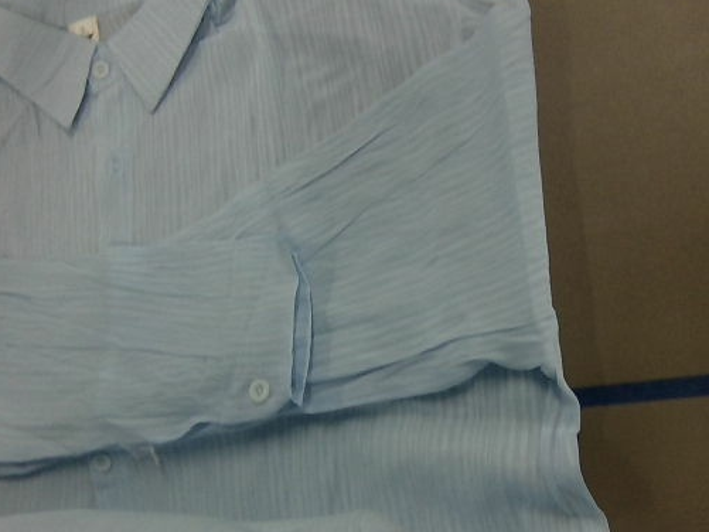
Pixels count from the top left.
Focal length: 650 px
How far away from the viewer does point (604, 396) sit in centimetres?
31.3 centimeters

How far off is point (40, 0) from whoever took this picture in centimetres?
48.9 centimeters

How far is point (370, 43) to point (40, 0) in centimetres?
26.2 centimeters

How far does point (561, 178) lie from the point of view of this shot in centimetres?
33.7 centimeters

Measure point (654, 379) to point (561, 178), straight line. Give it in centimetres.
11.1 centimeters

